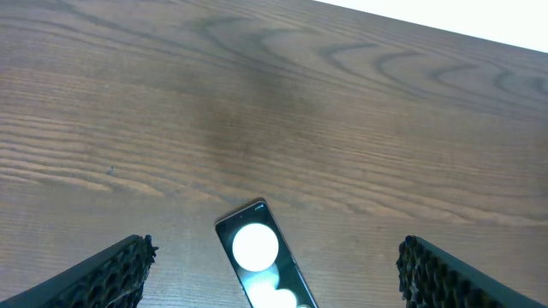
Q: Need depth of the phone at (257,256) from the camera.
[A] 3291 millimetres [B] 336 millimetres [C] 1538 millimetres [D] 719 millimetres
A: [B] 336 millimetres
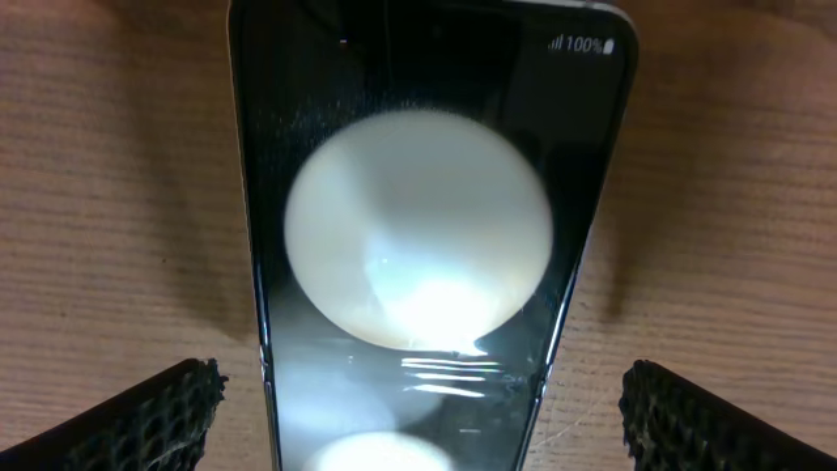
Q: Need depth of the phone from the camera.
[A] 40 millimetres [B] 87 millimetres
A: [B] 87 millimetres
